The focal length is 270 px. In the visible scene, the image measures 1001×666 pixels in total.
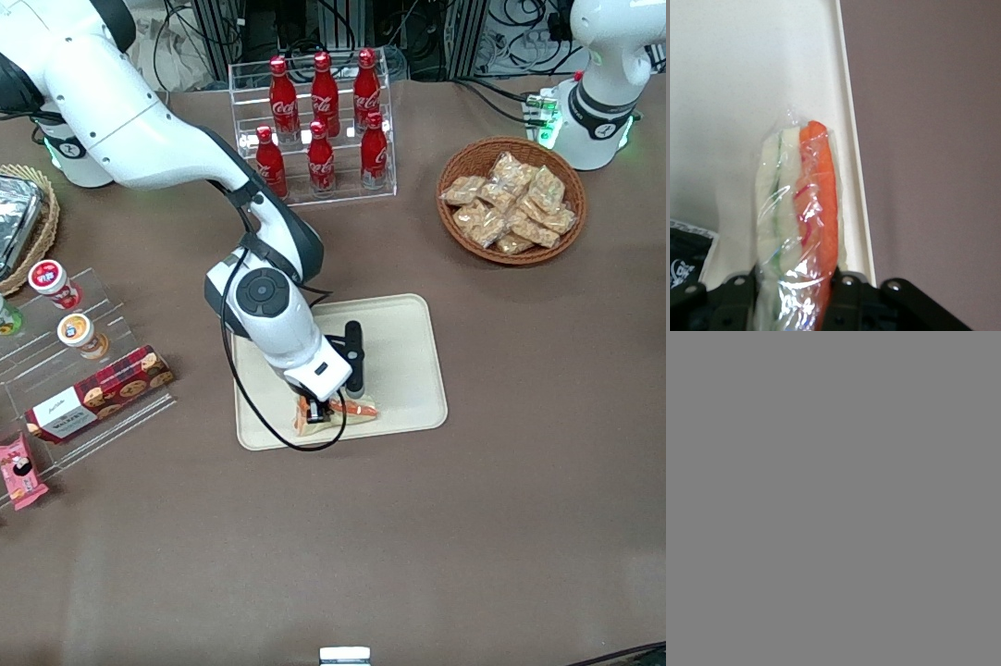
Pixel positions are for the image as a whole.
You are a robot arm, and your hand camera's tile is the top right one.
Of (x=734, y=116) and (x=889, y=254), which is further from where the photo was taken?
(x=889, y=254)

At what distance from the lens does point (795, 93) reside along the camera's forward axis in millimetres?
201

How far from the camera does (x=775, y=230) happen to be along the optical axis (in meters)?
0.13

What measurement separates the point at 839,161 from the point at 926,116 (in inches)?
3.37

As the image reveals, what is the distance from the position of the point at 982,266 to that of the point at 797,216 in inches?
7.24

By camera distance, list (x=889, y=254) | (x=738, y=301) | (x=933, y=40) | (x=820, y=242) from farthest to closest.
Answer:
(x=933, y=40) → (x=889, y=254) → (x=820, y=242) → (x=738, y=301)

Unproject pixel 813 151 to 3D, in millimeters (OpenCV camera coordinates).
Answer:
(-13, -8, 146)

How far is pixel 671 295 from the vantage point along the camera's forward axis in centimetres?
9.4

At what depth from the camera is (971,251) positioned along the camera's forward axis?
230 millimetres

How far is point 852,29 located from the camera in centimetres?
21.6

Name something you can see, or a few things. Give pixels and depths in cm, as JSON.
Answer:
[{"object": "sandwich", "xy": [799, 207], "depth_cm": 13.5}, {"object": "cream tray floor", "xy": [697, 82], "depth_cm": 18.4}]

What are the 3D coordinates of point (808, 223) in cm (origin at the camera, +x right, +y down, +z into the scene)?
(-1.3, 2.9, 13.2)

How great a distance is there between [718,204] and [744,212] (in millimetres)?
19

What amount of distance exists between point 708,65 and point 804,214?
0.14 meters

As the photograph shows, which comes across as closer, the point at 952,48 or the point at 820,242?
the point at 820,242

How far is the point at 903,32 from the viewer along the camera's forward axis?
8.94 inches

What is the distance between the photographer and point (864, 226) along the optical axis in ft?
0.66

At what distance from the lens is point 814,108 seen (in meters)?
0.20
